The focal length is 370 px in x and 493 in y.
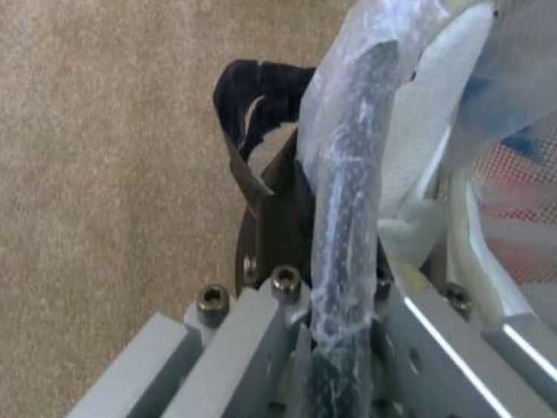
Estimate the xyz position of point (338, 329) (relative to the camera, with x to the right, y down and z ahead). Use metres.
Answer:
(0.016, 0.024, 0.100)

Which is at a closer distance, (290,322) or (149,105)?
(290,322)

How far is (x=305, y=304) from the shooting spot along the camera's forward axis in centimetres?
10.5

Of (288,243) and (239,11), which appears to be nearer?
(288,243)

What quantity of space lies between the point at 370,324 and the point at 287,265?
3.0 centimetres

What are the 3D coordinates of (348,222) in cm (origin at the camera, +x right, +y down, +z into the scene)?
(2.0, 0.3, 10.5)

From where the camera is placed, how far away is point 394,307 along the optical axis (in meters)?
0.097

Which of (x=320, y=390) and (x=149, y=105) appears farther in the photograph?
(x=149, y=105)

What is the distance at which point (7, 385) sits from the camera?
347 millimetres

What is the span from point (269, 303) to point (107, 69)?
1.447 ft

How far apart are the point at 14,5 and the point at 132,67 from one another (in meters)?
0.171

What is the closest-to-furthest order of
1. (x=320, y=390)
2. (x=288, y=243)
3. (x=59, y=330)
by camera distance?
1. (x=320, y=390)
2. (x=288, y=243)
3. (x=59, y=330)

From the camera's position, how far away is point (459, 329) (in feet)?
0.276

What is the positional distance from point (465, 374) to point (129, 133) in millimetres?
427

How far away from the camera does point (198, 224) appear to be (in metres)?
0.413

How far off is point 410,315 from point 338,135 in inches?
1.74

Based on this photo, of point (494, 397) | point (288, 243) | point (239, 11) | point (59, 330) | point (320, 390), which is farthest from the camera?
point (239, 11)

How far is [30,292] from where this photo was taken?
1.216 ft

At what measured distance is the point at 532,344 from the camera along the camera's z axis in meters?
0.081

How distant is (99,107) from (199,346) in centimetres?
41.6

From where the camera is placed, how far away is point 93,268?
0.385 metres

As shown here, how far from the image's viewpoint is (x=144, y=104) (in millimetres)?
444

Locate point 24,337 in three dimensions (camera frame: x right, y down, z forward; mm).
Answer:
(-254, 96, 359)
